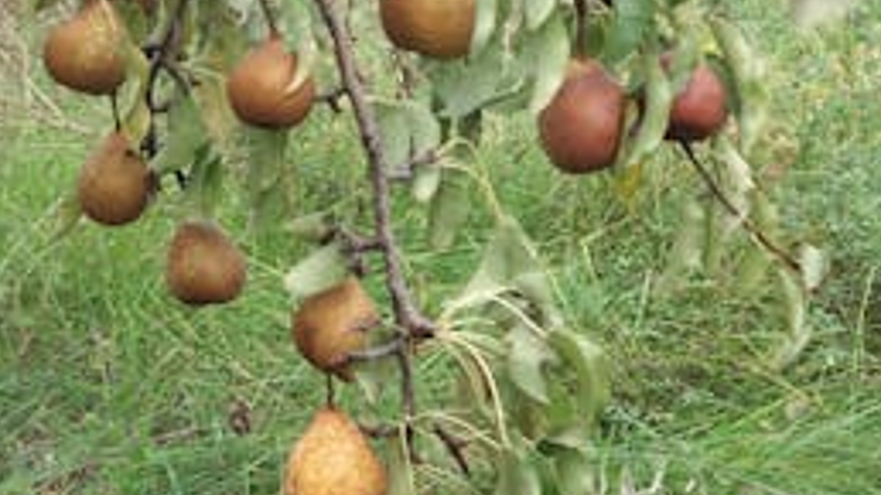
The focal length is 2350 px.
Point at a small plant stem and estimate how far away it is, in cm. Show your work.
Location: (739, 213)
Edges: (681, 141), (800, 274)
Size in the image = √((800 - 681)² + (274 - 141)²) = 178 px
Actual size ≈ 12.0 cm
Distance = focal length × actual size / size in the image = 2350 × 12.0 / 178 = 158.4 cm
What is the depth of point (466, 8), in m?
1.377
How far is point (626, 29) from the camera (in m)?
1.403
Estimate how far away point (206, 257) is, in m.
1.605
